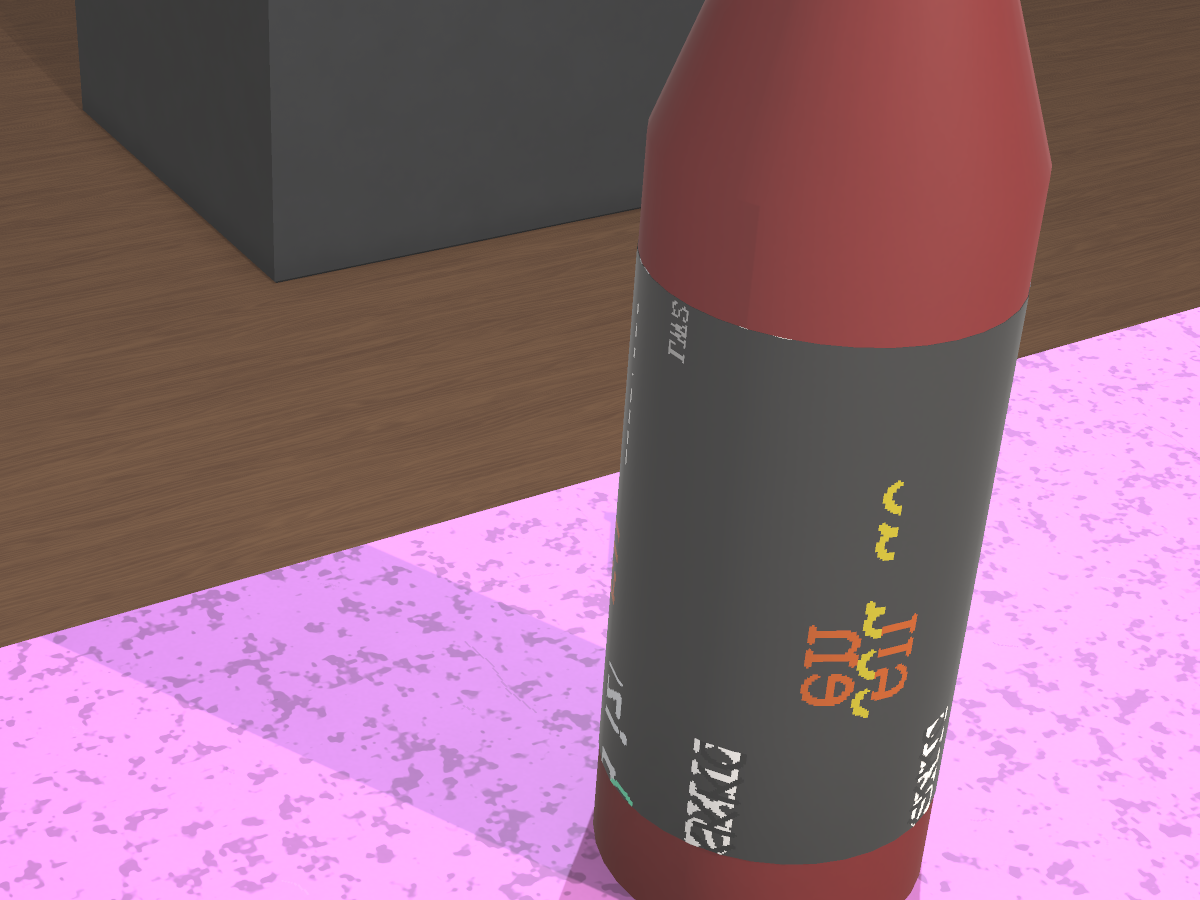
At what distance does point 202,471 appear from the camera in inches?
72.38

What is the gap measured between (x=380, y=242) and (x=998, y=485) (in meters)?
1.91

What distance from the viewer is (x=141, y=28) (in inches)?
92.48

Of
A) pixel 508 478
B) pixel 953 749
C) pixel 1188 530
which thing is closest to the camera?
pixel 953 749

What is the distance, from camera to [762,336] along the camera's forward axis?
0.737 ft

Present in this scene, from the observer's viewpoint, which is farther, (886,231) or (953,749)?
(953,749)

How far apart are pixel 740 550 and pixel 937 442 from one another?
0.088 feet

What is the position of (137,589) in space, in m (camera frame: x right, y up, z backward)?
(-0.389, -0.117, -1.667)

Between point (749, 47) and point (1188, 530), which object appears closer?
point (749, 47)

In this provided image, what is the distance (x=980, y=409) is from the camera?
235mm

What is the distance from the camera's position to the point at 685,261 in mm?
228

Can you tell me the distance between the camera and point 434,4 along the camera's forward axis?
2140mm

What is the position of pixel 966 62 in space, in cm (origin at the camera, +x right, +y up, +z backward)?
(4.0, 4.2, -21.5)

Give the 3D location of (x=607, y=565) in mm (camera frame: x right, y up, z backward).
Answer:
(1, -20, -347)

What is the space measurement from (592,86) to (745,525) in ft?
6.94

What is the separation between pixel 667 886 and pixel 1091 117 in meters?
2.70

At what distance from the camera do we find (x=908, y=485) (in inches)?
9.20

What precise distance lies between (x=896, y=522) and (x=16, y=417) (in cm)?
177.1

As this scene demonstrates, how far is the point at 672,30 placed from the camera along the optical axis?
2.34 meters

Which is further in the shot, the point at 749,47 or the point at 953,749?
the point at 953,749

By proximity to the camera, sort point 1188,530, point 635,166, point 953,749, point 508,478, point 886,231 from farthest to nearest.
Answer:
point 635,166
point 508,478
point 1188,530
point 953,749
point 886,231

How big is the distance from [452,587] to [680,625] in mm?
96

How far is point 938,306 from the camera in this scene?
222 millimetres
